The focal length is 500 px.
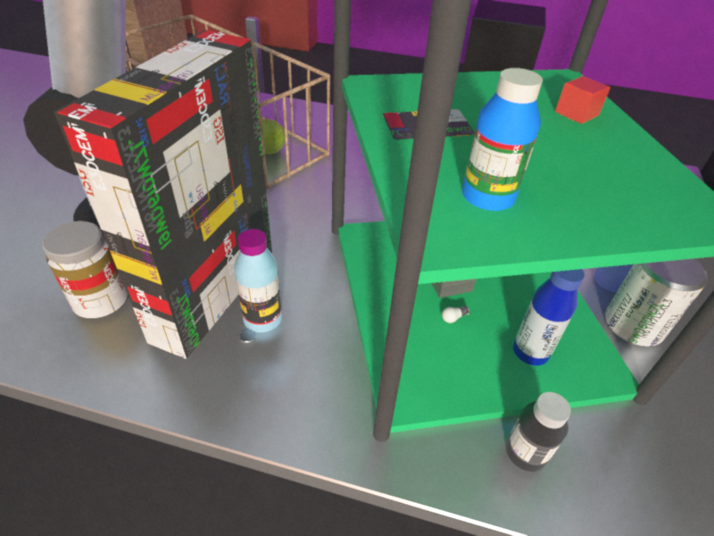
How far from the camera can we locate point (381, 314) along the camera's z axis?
633 mm

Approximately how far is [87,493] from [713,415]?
1148 millimetres

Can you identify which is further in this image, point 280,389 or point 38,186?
point 38,186

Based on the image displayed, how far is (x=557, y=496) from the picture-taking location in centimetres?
49.4

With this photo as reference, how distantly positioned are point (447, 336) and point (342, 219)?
24.2 cm

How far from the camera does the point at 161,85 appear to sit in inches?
17.03

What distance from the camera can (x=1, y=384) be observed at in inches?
21.89

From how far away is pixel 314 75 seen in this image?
2.615 m

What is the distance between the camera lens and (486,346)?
0.606 metres

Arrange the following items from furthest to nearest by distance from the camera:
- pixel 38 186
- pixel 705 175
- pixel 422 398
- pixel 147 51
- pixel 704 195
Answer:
pixel 147 51, pixel 705 175, pixel 38 186, pixel 422 398, pixel 704 195

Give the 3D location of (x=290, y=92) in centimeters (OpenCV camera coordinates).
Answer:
(-10.1, -26.7, 76.5)

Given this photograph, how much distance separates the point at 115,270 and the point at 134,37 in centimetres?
192.6

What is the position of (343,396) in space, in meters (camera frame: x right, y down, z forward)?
(-0.016, 0.144, 0.563)

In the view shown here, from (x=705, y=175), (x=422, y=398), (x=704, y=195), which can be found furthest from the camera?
(x=705, y=175)

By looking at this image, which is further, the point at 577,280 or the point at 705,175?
the point at 705,175

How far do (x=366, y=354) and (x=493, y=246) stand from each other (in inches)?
9.89

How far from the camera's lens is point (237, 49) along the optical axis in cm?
50.1

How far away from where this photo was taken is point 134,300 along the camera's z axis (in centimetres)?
54.4

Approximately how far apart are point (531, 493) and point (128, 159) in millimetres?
481

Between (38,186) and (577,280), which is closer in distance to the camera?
(577,280)

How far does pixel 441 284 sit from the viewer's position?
64.2 cm

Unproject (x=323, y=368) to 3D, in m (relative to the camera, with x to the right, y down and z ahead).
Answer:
(-0.039, 0.118, 0.588)

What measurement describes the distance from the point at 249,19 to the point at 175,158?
168.6 cm
